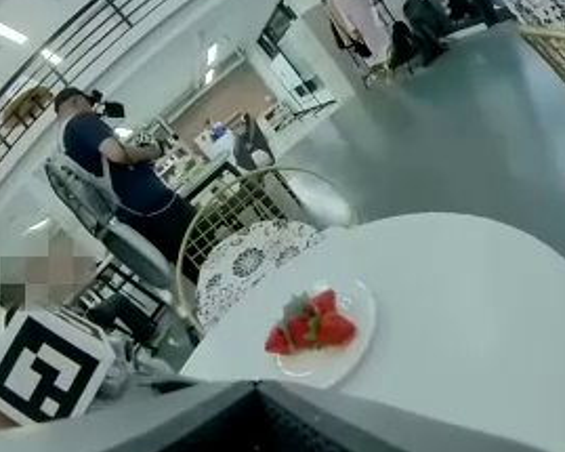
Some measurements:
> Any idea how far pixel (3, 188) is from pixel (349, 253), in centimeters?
They're about 549.7 centimeters apart.
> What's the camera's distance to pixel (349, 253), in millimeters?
I'd estimate 408 millimeters.
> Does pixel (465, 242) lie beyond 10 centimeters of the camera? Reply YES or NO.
YES
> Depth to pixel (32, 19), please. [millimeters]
Depth: 3539 millimeters.
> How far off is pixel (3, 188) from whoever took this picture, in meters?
Around 3.799 meters.
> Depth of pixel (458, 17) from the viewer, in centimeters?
It's about 323.0 centimeters away.
